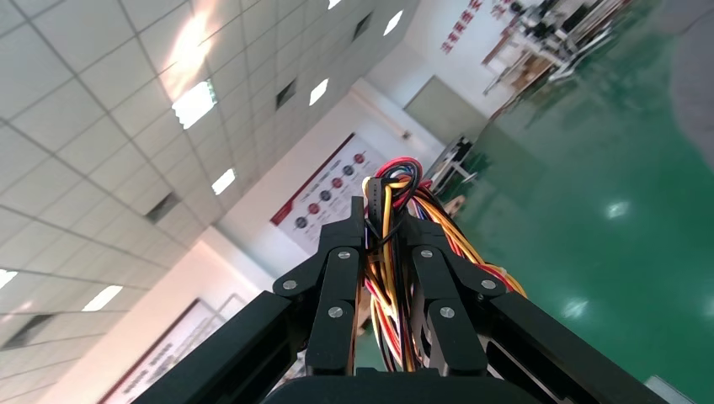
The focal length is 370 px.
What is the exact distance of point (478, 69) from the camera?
7783mm

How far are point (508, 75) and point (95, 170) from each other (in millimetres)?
7288

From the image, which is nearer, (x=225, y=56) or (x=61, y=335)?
(x=225, y=56)

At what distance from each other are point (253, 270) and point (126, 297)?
231.4cm

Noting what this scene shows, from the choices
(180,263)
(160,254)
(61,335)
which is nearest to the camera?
(61,335)

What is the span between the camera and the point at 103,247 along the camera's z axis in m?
4.692

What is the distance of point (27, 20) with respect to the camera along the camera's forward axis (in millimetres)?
2292

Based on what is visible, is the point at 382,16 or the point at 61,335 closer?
the point at 61,335

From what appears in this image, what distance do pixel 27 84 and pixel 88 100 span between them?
1.677ft

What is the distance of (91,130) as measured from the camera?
129.31 inches

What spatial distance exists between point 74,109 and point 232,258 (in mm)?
5019

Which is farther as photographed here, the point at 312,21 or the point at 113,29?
the point at 312,21

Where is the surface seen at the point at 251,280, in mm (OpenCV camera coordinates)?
(-2211, 1560, 7644)

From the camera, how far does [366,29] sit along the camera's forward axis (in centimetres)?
704.8

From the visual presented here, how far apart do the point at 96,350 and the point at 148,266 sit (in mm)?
1891

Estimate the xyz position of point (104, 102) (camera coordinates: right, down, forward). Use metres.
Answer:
(-2.212, -0.911, 3.181)

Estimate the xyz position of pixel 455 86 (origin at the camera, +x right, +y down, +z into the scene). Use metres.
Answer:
(2.268, -2.758, 8.409)

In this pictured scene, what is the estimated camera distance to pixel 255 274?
25.277 feet

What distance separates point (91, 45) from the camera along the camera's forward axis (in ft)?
9.004

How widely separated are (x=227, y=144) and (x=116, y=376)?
4648 mm

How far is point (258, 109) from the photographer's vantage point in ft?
19.016

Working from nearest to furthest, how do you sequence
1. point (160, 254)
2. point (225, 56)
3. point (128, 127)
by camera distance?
point (128, 127), point (225, 56), point (160, 254)

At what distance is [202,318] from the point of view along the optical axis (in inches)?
281.40
